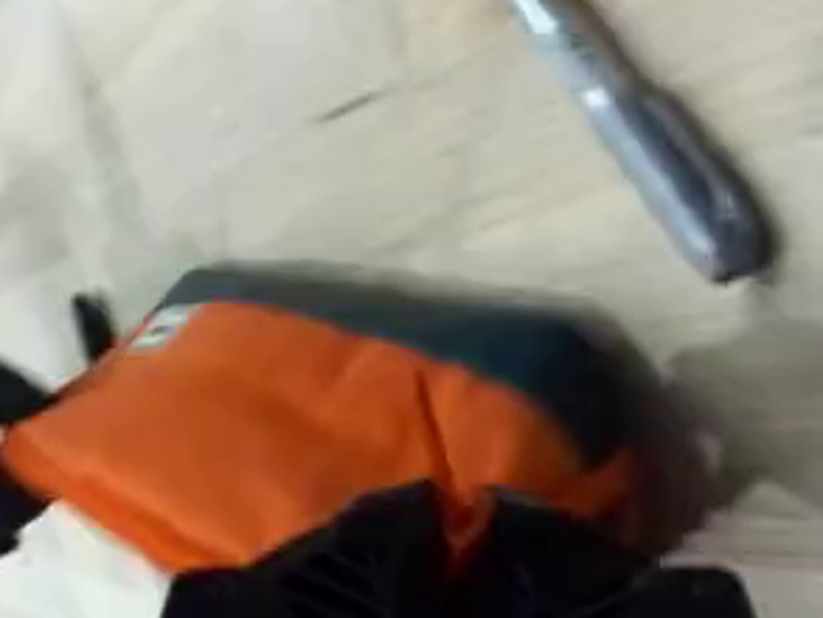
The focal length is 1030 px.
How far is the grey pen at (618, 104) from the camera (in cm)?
21.2
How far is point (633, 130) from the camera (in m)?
0.212
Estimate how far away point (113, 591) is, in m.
0.611
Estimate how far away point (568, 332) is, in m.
0.244
